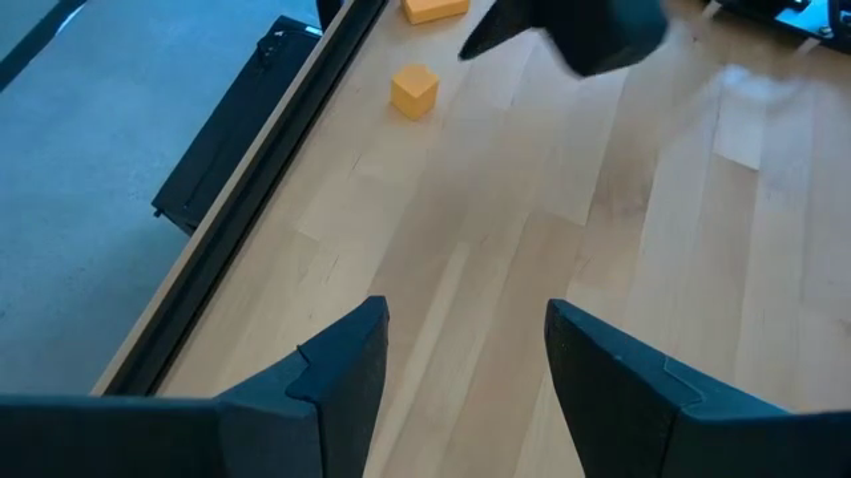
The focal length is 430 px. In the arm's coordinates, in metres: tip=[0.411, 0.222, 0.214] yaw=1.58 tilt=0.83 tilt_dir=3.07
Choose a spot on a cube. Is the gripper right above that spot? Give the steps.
Cube: at (415, 90)
Spot straight below the gripper: (418, 411)
Offset right in the picture ≈ -0.010 m
Offset up in the picture ≈ 0.247 m
Picture right, in the arm's axes = (cos(yaw), sin(yaw)) = (cos(1.58), sin(1.58)) = (-0.009, 1.000)
Picture up, in the arm's axes = (-sin(yaw), cos(yaw)) = (-1.000, -0.009)
Move = offset right × picture right + offset up × picture up = -0.010 × (-0.009, 1.000) + 0.247 × (-1.000, -0.009) = (-0.247, -0.012) m
New position = tip + move = (0.411, 0.222) + (-0.247, -0.012) = (0.164, 0.210) m
Length of the move = √((-0.247)² + (-0.012)²) = 0.247 m
Lined up (within 0.02 m)? 0.247 ≥ 0.02, so no
